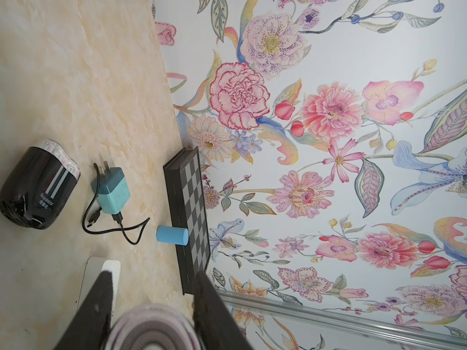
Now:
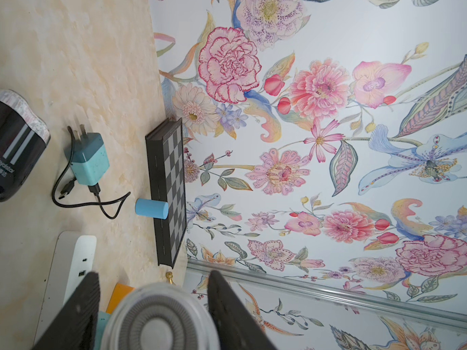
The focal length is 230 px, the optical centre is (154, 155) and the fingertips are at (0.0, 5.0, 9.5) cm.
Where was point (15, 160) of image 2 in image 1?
[53, 195]
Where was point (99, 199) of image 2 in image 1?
[122, 226]
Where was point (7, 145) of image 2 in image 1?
[48, 184]
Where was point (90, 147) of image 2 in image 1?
[113, 180]
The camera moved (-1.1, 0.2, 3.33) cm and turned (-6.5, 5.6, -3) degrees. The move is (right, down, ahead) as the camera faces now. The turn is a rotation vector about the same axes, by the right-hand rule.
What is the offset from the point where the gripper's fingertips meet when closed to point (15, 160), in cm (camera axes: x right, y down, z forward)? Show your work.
In image 1: (53, 195)
Lens distortion: small, but non-square pixels can throw off triangulation
Depth ≈ 16.1 cm
Right of the camera = (x - centre x) * depth / focal length = (15 - 154) * 16.1 / 230 = -9.7 cm
Down from the camera = (y - centre y) * depth / focal length = (160 - 155) * 16.1 / 230 = 0.3 cm
From the fingertips = (right, down, depth) - fingertips = (-9.7, 0.3, 16.1) - (0.0, 5.0, 9.5) = (-9.7, -4.7, 6.6) cm
Between the fingers? no
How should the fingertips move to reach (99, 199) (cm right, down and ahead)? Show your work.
In image 1: (122, 226)
Lens distortion: small
Without the rotation = (122, 226) rotated by (6.5, -5.6, 3) degrees = (97, 197)
Disparity in x = 97 - 99 = -2 px, too small to triangulate
Depth ≈ 29.5 cm
Right of the camera ≈ -7.0 cm
Down from the camera ≈ 5.3 cm
From the fingertips = (right, down, depth) - fingertips = (-7.0, 5.3, 29.5) - (0.0, 5.0, 9.5) = (-7.0, 0.3, 20.0) cm
Between the fingers? no
